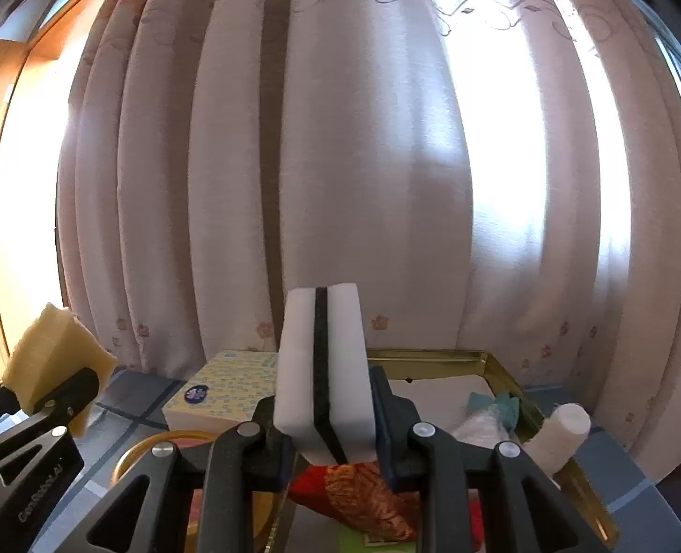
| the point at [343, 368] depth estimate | 8.0 cm |
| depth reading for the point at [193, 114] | 24.7 cm |
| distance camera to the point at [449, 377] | 32.4 cm |
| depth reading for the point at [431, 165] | 25.8 cm |
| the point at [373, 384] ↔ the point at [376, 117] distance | 25.0 cm |
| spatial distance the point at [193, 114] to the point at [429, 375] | 40.9 cm |
